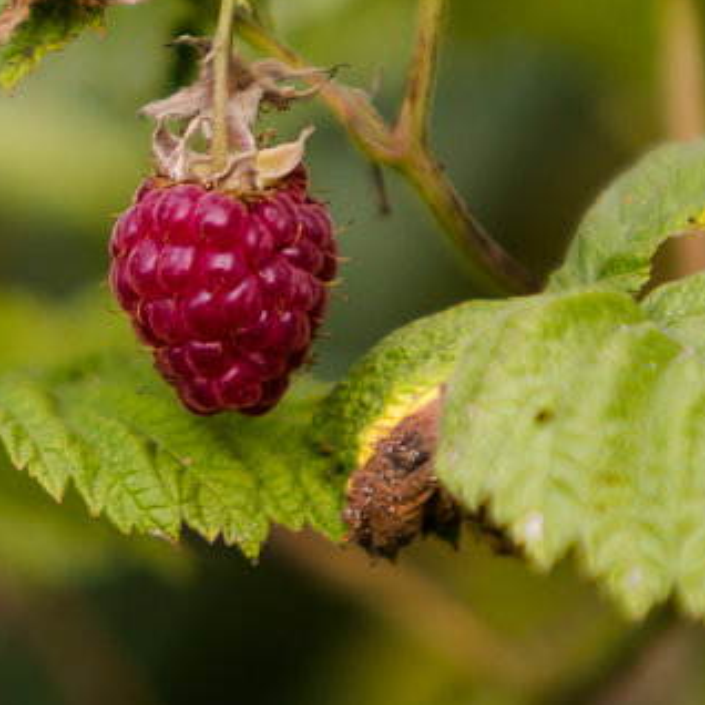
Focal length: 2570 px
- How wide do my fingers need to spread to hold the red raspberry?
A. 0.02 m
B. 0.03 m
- A
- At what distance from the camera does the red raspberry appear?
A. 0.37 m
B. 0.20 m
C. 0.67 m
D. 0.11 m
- B
